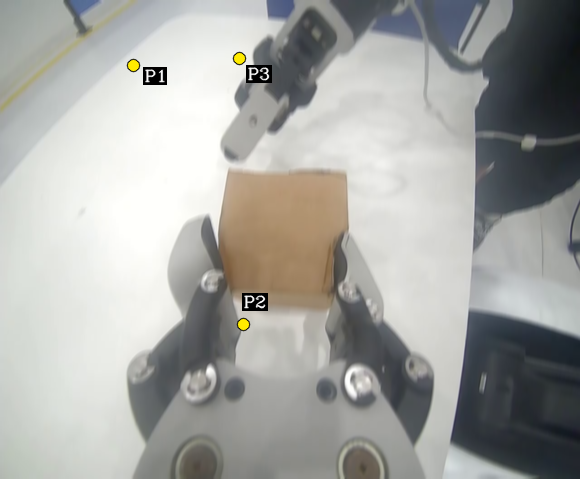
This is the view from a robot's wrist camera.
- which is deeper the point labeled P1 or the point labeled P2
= point labeled P1
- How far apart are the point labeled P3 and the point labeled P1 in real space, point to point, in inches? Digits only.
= 7.8
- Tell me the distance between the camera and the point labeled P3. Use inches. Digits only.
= 13.6
